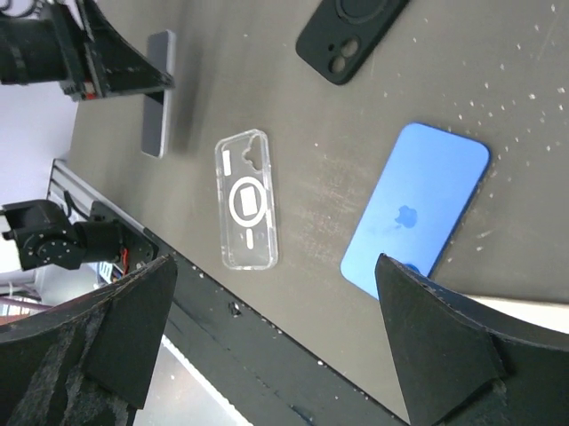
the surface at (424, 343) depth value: 97 mm
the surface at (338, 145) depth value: 327 mm
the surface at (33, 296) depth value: 753 mm
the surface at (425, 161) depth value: 274 mm
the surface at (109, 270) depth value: 577 mm
